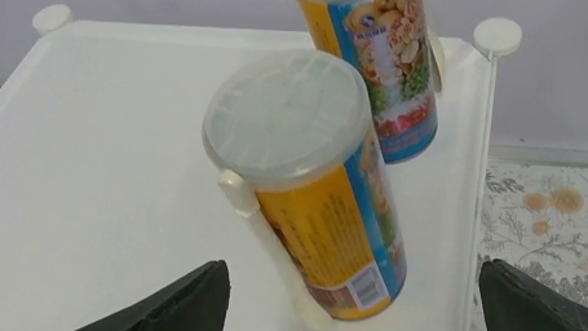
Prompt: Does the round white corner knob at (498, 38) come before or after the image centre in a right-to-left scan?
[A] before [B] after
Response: A

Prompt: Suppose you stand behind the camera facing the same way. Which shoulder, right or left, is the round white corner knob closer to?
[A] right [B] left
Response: A

